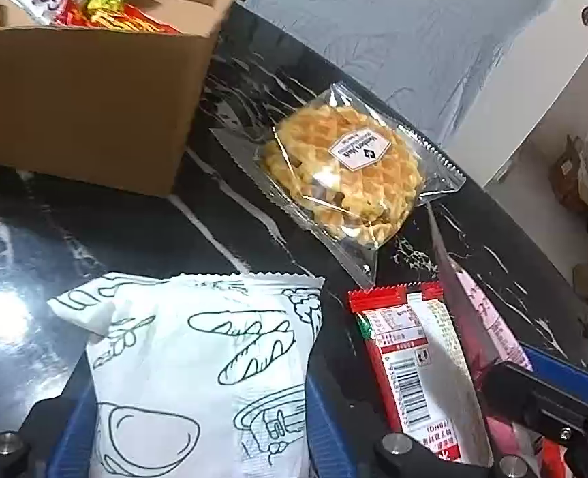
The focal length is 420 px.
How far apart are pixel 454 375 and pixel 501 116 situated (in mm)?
1489

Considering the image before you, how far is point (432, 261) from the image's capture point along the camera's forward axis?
9.20 inches

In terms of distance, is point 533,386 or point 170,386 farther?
point 533,386

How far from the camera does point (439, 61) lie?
550mm

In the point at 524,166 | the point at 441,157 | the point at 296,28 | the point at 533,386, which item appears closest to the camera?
the point at 533,386

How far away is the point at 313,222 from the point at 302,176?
0.90 inches

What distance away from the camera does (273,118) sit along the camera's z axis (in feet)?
0.837

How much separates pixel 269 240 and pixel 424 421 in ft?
0.359

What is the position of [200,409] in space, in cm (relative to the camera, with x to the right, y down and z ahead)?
(-2.0, 3.9, 8.9)

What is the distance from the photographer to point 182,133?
0.162 m

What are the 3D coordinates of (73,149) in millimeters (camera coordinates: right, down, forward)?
(-94, -40, 161)

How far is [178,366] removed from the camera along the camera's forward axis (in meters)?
0.090

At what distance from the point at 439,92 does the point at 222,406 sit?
0.585 meters

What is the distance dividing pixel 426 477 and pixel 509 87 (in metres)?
1.575

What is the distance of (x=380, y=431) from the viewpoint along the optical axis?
8.5 cm

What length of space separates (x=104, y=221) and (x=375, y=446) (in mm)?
147

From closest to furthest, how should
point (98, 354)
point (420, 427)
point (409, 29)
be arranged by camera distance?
point (98, 354) < point (420, 427) < point (409, 29)

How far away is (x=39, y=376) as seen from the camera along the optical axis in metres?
0.125

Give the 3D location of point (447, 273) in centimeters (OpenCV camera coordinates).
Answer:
(5.5, 1.1, 14.1)

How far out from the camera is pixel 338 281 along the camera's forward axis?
0.200m

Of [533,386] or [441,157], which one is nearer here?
[533,386]

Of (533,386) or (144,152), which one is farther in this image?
(144,152)

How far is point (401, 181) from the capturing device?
0.698 feet
